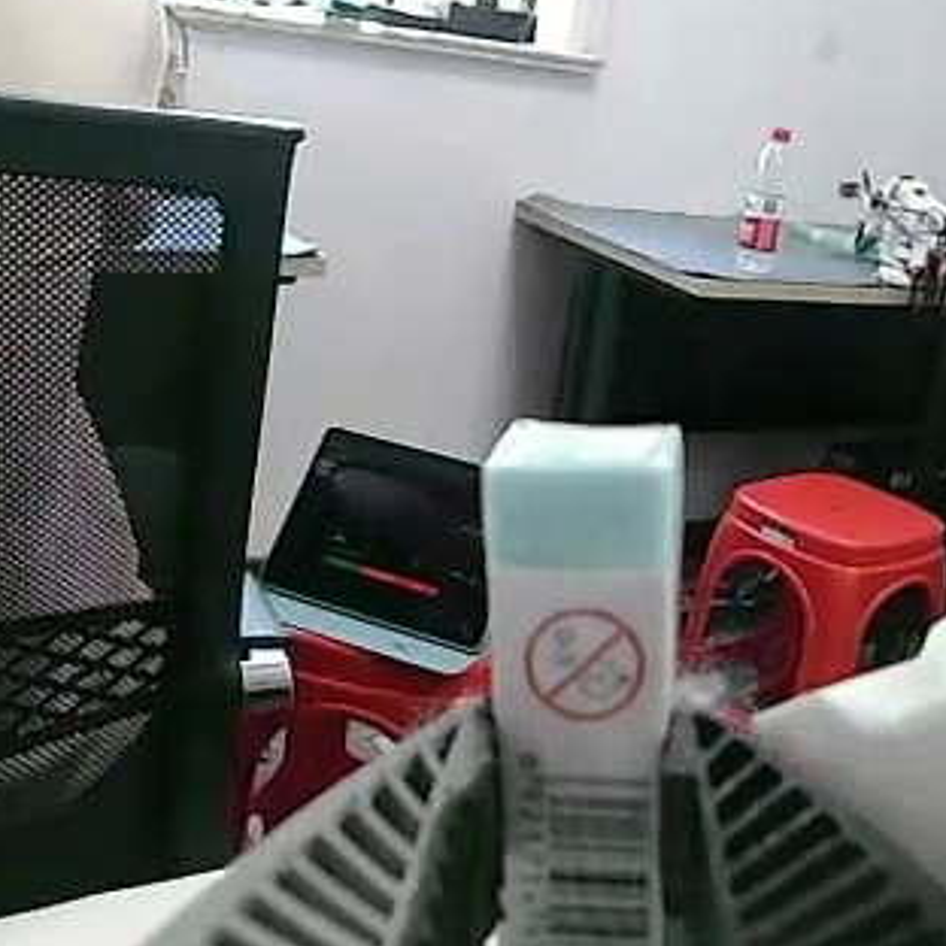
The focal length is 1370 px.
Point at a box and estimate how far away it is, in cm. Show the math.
Pixel: (583, 865)
Edge pixels: (501, 753), (662, 753)
Size in the image = 662 - 501 = 161 px
True size: about 1.5 cm
Distance from the camera = focal length * true size / size in the image = 1370 * 1.5 / 161 = 12.8 cm
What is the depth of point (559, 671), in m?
0.126
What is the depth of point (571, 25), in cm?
249.3
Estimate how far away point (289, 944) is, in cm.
9.8
